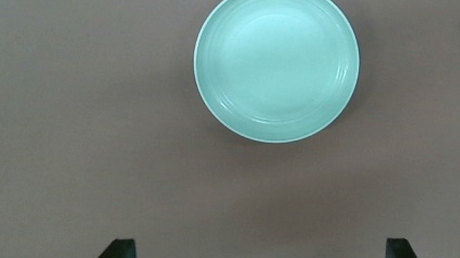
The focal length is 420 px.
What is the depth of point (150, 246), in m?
0.588
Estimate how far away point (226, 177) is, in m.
0.568
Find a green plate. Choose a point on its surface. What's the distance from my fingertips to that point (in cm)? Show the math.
Where the fingertips would meet: at (262, 248), depth ≈ 16.4 cm
Green plate: at (277, 61), depth ≈ 52.7 cm
Forward = object depth − fingertip depth = 52.7 − 16.4 = 36.3 cm
Right of the fingertips ≈ -0.4 cm
Down from the fingertips ≈ -9.6 cm
Total distance = √(forward² + right² + down²) = √(36.3² + (-0.4)² + (-9.6)²) = 37.6 cm
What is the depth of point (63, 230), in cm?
57.4
